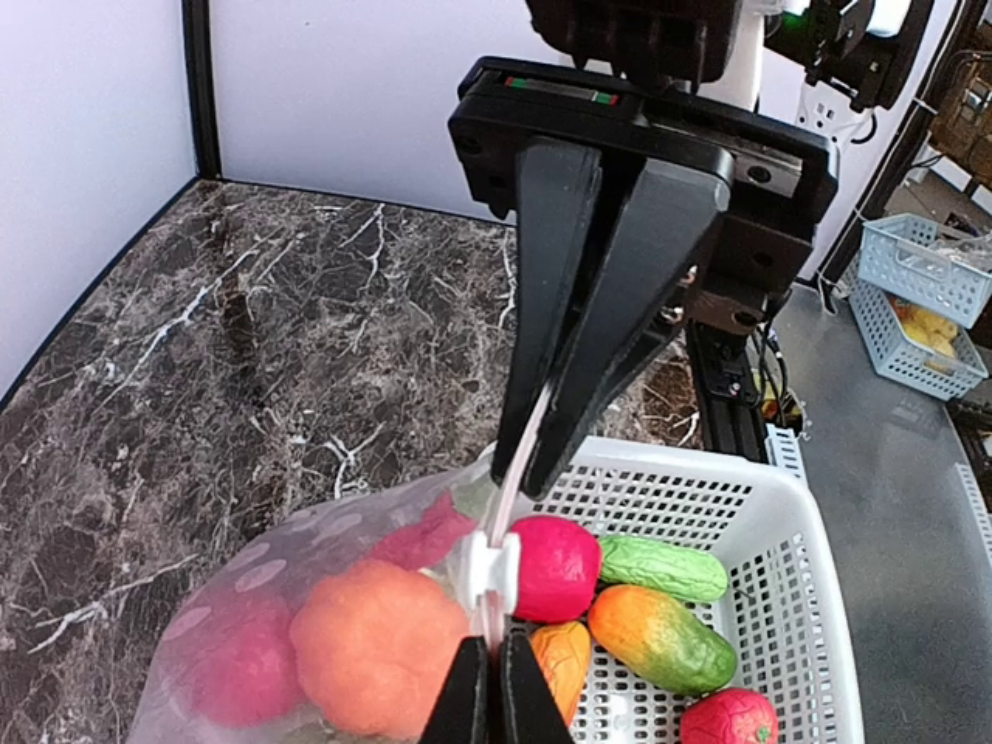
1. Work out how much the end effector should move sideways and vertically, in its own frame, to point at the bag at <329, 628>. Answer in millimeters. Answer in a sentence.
In gripper coordinates, pointing the fingers straight at the bag at <329, 628> calls for a shift of 64 millimeters left and 82 millimeters down.
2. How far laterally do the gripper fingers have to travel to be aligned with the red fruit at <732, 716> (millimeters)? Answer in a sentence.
The side-to-side move that centers the gripper on the red fruit at <732, 716> is 157 millimeters right.
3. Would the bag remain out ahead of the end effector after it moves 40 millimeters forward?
yep
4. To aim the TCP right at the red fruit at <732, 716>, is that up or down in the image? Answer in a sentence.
Aiming the end effector at the red fruit at <732, 716> requires, in the camera image, a move down.
